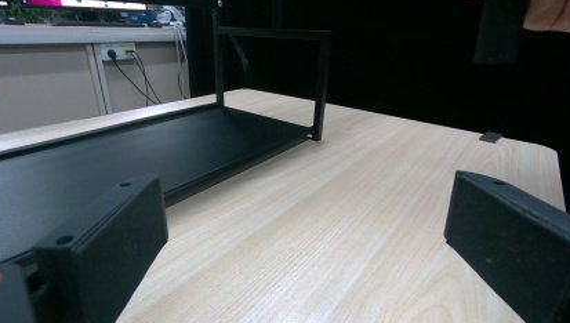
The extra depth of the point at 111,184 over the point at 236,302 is 10 centimetres.
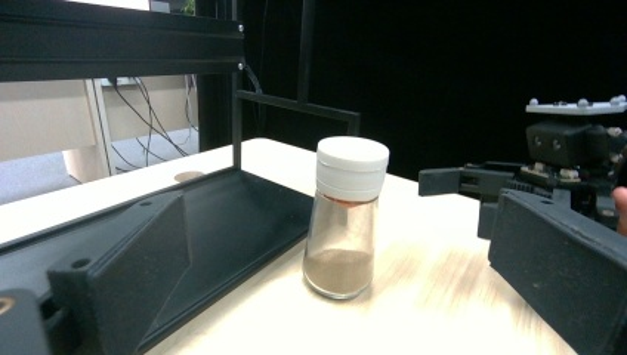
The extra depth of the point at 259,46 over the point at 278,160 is 71 centimetres.
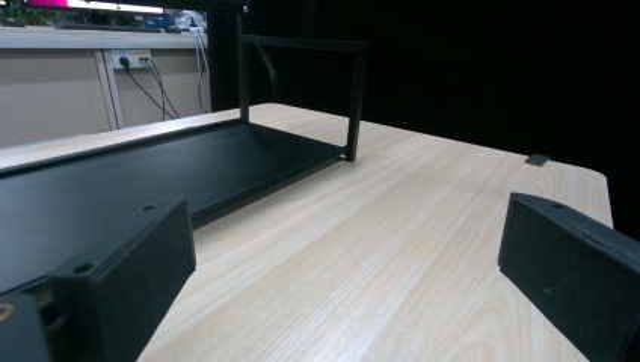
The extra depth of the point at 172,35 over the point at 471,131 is 55 centimetres.
